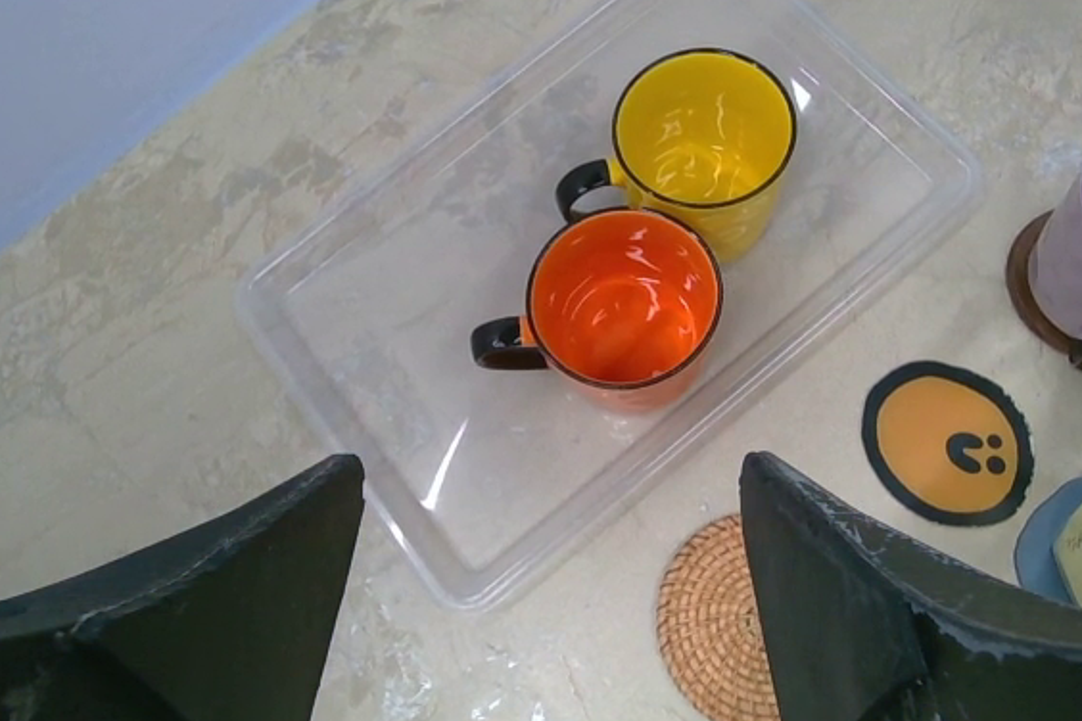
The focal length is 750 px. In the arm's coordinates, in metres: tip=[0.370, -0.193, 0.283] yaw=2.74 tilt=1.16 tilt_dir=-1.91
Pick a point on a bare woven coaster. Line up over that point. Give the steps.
Bare woven coaster: pixel (710, 645)
Spot straight below the gripper: (634, 548)
Gap right in the picture: about 0.037 m
Gap up in the picture: about -0.047 m
Picture right, in the arm's axes = (cos(yaw), sin(yaw)) = (cos(2.74), sin(2.74)) = (-0.920, 0.391)
Picture up, in the arm's axes = (-sin(yaw), cos(yaw)) = (-0.391, -0.920)
Move = gap right * picture right + gap up * picture up = 0.037 * (-0.920, 0.391) + (-0.047) * (-0.391, -0.920) = (-0.016, 0.058) m
Target = tip + move = (0.370, -0.193) + (-0.016, 0.058) = (0.354, -0.135) m
Length of the move = sqrt((-0.016)^2 + 0.058^2) = 0.060 m
Lined up to begin with (within 0.02 m)? 0.060 >= 0.02, so no
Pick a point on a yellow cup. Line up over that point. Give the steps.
Yellow cup: pixel (706, 119)
Spot straight below the gripper: (634, 548)
Gap right in the picture: about 0.048 m
Gap up in the picture: about 0.227 m
Picture right, in the arm's axes = (cos(yaw), sin(yaw)) = (cos(2.74), sin(2.74)) = (-0.920, 0.391)
Picture up, in the arm's axes = (-sin(yaw), cos(yaw)) = (-0.391, -0.920)
Move = gap right * picture right + gap up * picture up = 0.048 * (-0.920, 0.391) + 0.227 * (-0.391, -0.920) = (-0.133, -0.190) m
Target = tip + move = (0.370, -0.193) + (-0.133, -0.190) = (0.237, -0.383) m
Length of the move = sqrt((-0.133)^2 + (-0.190)^2) = 0.232 m
Lined up to begin with (within 0.02 m)? 0.232 >= 0.02, so no
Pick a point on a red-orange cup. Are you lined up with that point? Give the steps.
Red-orange cup: pixel (626, 286)
Spot straight below the gripper: (634, 548)
Gap right in the picture: about 0.000 m
Gap up in the picture: about 0.139 m
Picture right, in the arm's axes = (cos(yaw), sin(yaw)) = (cos(2.74), sin(2.74)) = (-0.920, 0.391)
Picture up, in the arm's axes = (-sin(yaw), cos(yaw)) = (-0.391, -0.920)
Move = gap right * picture right + gap up * picture up = 0.000 * (-0.920, 0.391) + 0.139 * (-0.391, -0.920) = (-0.054, -0.128) m
Target = tip + move = (0.370, -0.193) + (-0.054, -0.128) = (0.316, -0.321) m
Length of the move = sqrt((-0.054)^2 + (-0.128)^2) = 0.139 m
Lined up (within 0.02 m)? 0.139 >= 0.02, so no
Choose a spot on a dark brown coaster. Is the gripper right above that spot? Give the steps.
Dark brown coaster: pixel (1023, 248)
Spot straight below the gripper: (634, 548)
Gap right in the picture: about 0.219 m
Gap up in the picture: about 0.158 m
Picture right, in the arm's axes = (cos(yaw), sin(yaw)) = (cos(2.74), sin(2.74)) = (-0.920, 0.391)
Picture up, in the arm's axes = (-sin(yaw), cos(yaw)) = (-0.391, -0.920)
Move = gap right * picture right + gap up * picture up = 0.219 * (-0.920, 0.391) + 0.158 * (-0.391, -0.920) = (-0.263, -0.060) m
Target = tip + move = (0.370, -0.193) + (-0.263, -0.060) = (0.107, -0.253) m
Length of the move = sqrt((-0.263)^2 + (-0.060)^2) = 0.270 m
Lined up (within 0.02 m)? 0.270 >= 0.02, so no
